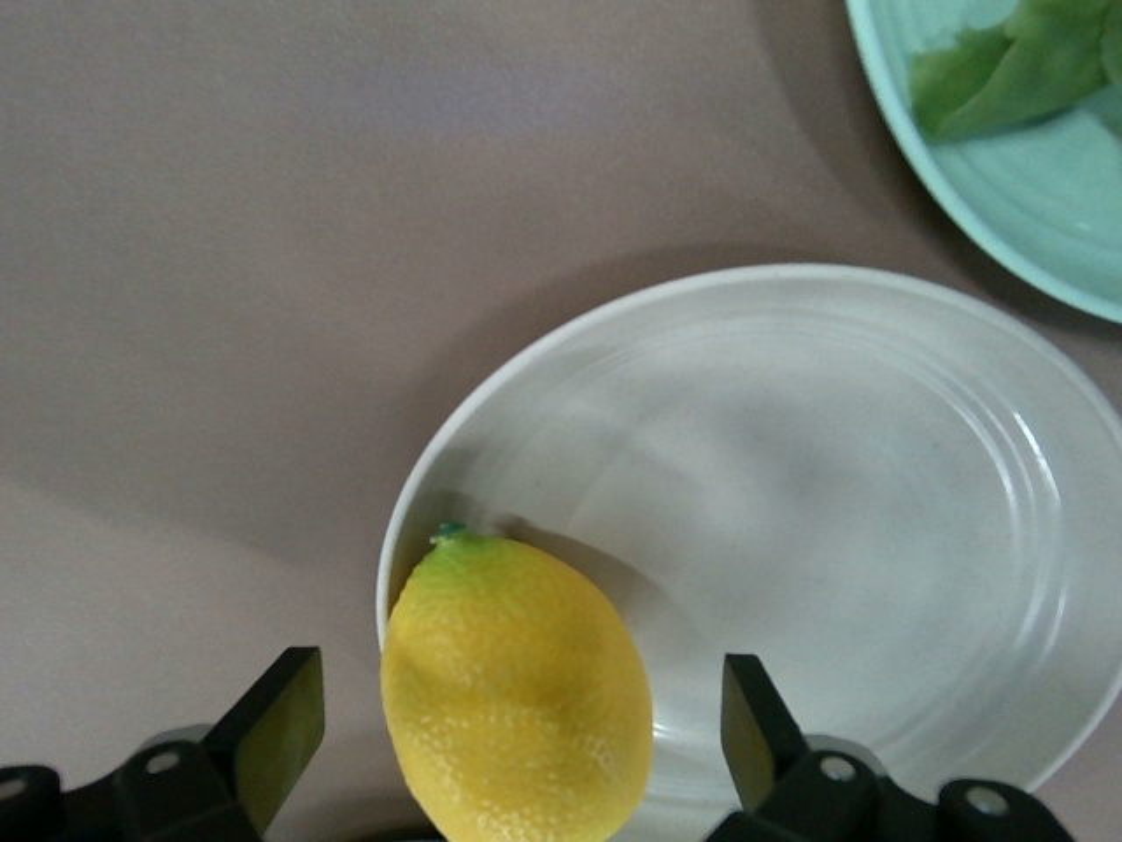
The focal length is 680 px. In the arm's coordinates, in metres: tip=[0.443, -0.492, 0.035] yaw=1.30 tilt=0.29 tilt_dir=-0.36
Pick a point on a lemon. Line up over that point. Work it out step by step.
Lemon: at (516, 695)
Spot straight below the gripper: (523, 685)
Offset right in the image ≈ 0.000 m
Offset up in the image ≈ 0.011 m
Image right, in the arm's axes = (cos(yaw), sin(yaw)) = (cos(1.30), sin(1.30)) = (0.267, 0.964)
Image up, in the arm's axes = (-sin(yaw), cos(yaw)) = (-0.964, 0.267)
Move = offset right × image right + offset up × image up = 0.000 × (0.267, 0.964) + 0.011 × (-0.964, 0.267) = (-0.011, 0.003) m
Goal = tip + move = (0.443, -0.492) + (-0.011, 0.003) = (0.432, -0.489) m
Distance to move = √((-0.011)² + 0.003²) = 0.011 m
Lined up already (within 0.02 m)? 0.011 < 0.02, so yes
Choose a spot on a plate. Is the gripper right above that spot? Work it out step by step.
Plate: at (844, 527)
Spot straight below the gripper: (523, 685)
Offset right in the image ≈ 0.086 m
Offset up in the image ≈ 0.023 m
Image right, in the arm's axes = (cos(yaw), sin(yaw)) = (cos(1.30), sin(1.30)) = (0.267, 0.964)
Image up, in the arm's axes = (-sin(yaw), cos(yaw)) = (-0.964, 0.267)
Move = offset right × image right + offset up × image up = 0.086 × (0.267, 0.964) + 0.023 × (-0.964, 0.267) = (0.001, 0.089) m
Goal = tip + move = (0.443, -0.492) + (0.001, 0.089) = (0.444, -0.403) m
Distance to move = √(0.001² + 0.089²) = 0.089 m
Lined up (within 0.02 m)? 0.089 ≥ 0.02, so no
